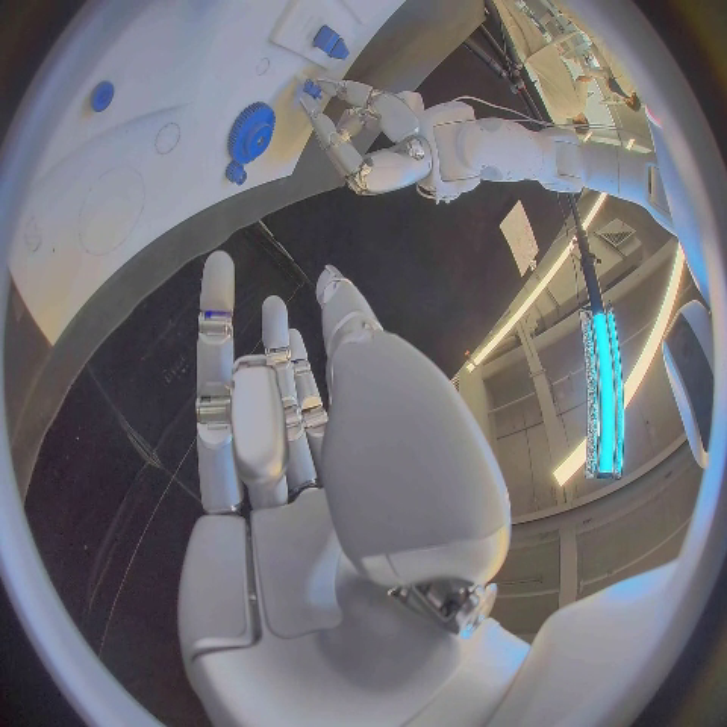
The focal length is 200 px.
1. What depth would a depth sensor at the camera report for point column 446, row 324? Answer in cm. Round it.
105 cm.
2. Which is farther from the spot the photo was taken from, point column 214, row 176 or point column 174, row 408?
Point column 174, row 408.
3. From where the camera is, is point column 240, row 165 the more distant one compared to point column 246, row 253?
No.
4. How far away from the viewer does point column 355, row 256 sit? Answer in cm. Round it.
92 cm.
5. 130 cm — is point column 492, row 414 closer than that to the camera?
No.
